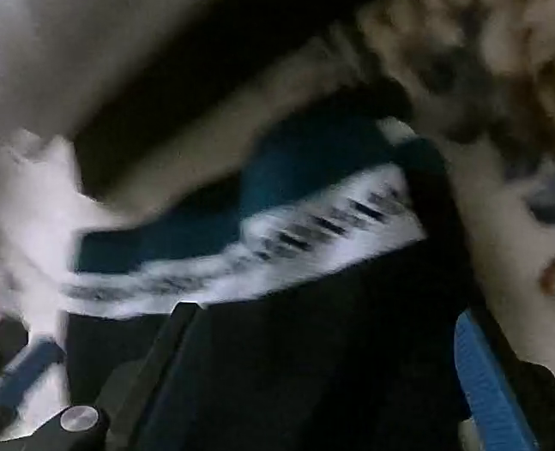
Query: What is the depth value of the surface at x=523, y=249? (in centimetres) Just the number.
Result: 16.5
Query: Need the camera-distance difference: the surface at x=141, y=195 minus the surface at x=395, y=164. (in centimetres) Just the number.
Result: 12.9
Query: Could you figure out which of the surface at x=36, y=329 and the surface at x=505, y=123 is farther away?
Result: surface at x=36, y=329
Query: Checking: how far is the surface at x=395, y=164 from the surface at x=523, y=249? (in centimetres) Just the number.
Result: 5.4
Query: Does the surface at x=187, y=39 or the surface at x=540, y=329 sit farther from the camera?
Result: surface at x=187, y=39
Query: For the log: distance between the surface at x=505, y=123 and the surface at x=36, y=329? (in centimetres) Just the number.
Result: 40.8
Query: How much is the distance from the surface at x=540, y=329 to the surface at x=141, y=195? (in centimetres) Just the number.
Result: 23.0
